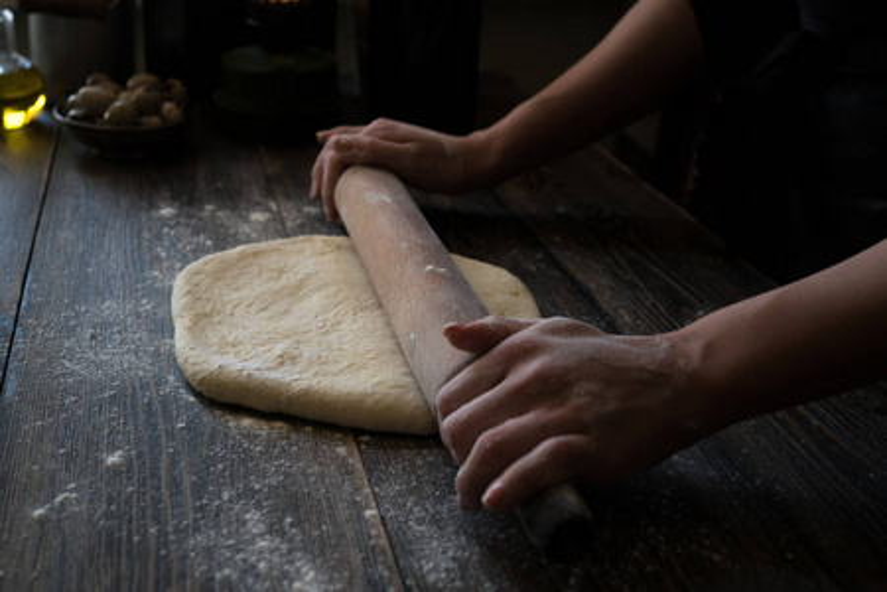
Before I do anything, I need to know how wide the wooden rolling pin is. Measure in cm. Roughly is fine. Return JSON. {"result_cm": 6}
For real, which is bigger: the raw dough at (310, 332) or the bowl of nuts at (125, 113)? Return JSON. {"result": "raw dough"}
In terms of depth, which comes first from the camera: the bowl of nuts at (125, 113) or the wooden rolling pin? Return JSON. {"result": "wooden rolling pin"}
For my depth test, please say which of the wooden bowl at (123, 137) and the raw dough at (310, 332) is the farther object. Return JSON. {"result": "wooden bowl"}
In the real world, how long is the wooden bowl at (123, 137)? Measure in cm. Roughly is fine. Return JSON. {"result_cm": 12}
